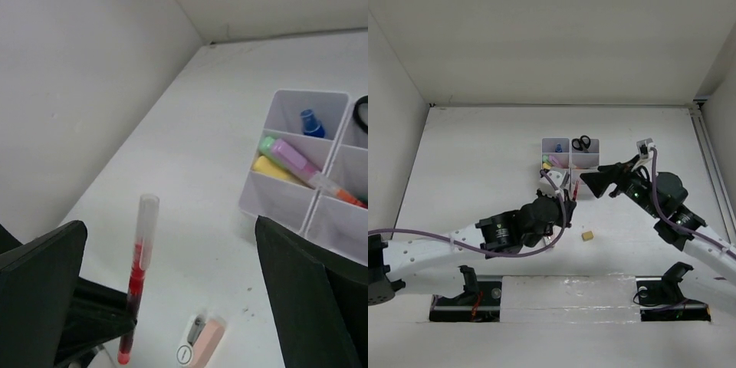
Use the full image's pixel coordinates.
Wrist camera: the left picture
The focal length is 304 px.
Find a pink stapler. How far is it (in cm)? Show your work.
Pixel: (204, 341)
Edges: (186, 335), (215, 348)
Size in pixels = √((215 - 186)² + (348 - 335)²) = 32 px
Physical size ≈ 3.9 cm
Distance from the camera = focal length × physical size / size in pixels = 304 × 3.9 / 32 = 37.0 cm
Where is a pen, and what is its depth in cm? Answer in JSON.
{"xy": [135, 272], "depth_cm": 18.4}
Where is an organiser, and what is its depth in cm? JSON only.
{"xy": [283, 211], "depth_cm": 41.0}
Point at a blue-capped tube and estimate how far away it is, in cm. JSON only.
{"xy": [308, 122], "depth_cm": 33.1}
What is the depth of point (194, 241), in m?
0.489
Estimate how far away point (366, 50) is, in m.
0.506
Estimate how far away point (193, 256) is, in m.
0.475
